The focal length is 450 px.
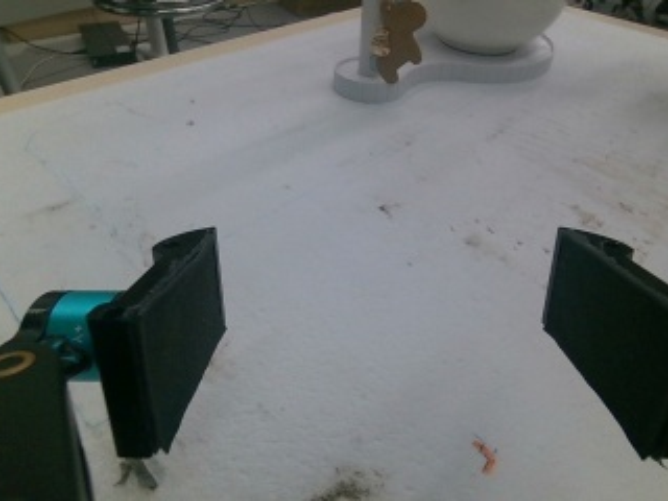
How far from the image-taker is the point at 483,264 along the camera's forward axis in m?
0.225

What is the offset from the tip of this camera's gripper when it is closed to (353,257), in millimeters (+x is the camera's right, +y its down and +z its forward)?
(-2, -4, 112)

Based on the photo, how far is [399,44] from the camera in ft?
1.058

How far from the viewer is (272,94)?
0.358 meters

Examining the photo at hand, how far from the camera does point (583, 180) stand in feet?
0.939

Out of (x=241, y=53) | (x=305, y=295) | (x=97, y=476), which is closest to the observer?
(x=97, y=476)

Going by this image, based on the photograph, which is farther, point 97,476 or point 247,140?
point 247,140

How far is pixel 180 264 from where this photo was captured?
0.084 m

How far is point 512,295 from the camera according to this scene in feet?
0.690

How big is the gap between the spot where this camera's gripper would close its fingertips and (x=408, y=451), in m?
0.076

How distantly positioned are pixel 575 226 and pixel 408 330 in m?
0.128

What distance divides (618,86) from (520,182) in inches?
8.62

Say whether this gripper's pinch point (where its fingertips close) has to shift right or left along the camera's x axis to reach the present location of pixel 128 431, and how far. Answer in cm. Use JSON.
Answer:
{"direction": "left", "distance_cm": 4.5}

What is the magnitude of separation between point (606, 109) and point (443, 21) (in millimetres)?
154

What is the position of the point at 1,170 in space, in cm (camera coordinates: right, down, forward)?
(-19.5, -4.7, 26.9)

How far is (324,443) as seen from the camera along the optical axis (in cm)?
15.7

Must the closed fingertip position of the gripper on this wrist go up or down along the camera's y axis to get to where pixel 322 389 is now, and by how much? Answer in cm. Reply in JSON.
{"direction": "down", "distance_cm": 4.5}

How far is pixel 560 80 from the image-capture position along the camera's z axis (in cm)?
41.1

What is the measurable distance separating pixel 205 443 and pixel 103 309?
104 mm

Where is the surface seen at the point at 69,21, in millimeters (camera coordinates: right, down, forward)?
(-1231, -1067, 2127)

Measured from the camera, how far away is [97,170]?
0.895ft

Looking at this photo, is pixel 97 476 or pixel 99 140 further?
pixel 99 140

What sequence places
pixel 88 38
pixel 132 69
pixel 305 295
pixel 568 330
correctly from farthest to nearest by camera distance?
1. pixel 88 38
2. pixel 132 69
3. pixel 305 295
4. pixel 568 330

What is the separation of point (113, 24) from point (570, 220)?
2.561 metres

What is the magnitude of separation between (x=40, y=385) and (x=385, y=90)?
0.335 m

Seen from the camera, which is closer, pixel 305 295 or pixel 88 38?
pixel 305 295

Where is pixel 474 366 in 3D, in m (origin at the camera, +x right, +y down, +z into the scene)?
(0.057, 0.047, 0.182)
